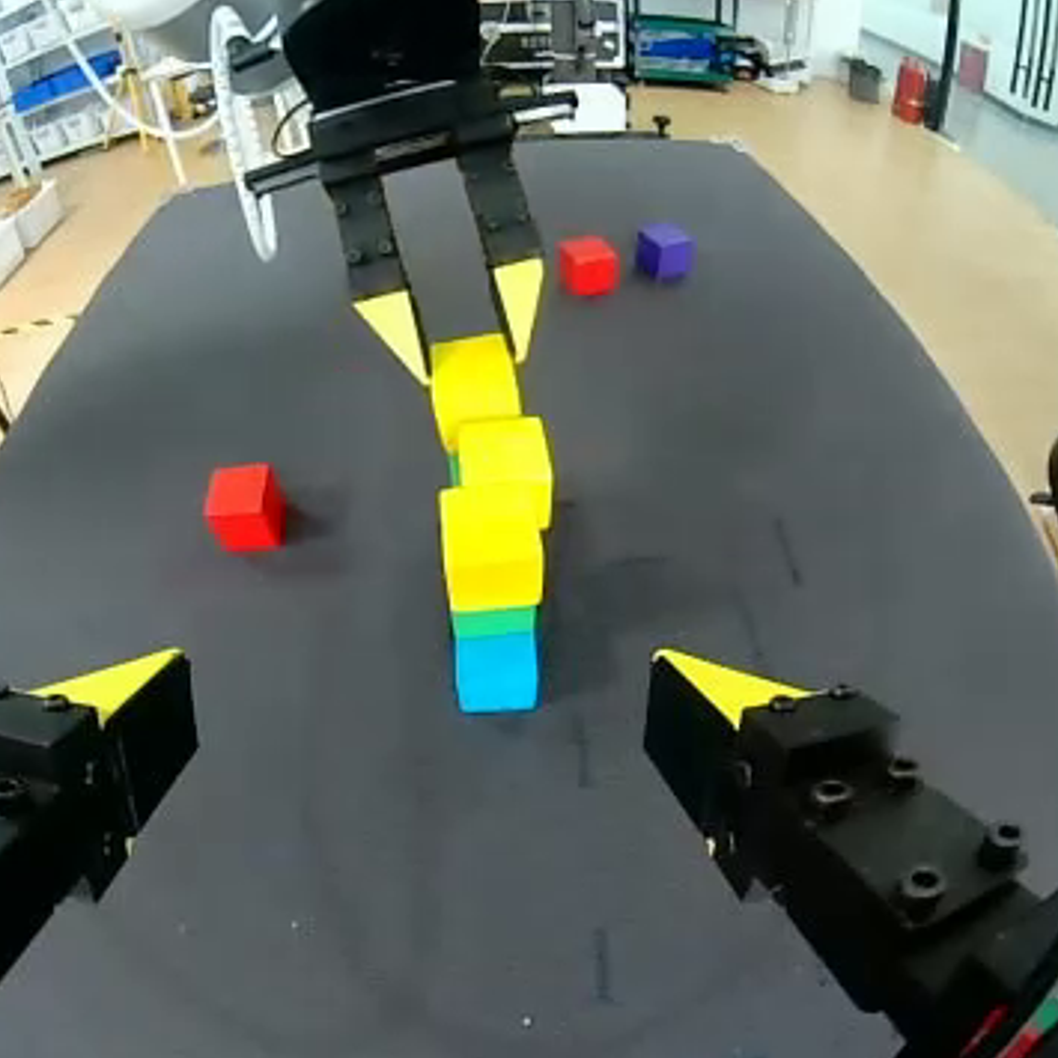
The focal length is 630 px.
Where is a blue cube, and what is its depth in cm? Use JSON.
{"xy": [493, 663], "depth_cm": 22.1}
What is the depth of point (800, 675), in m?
0.225
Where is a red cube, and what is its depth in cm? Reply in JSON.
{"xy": [239, 505], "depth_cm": 28.8}
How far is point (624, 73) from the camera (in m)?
3.348
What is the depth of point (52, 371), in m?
0.441
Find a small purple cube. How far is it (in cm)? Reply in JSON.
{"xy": [666, 251], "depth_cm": 41.7}
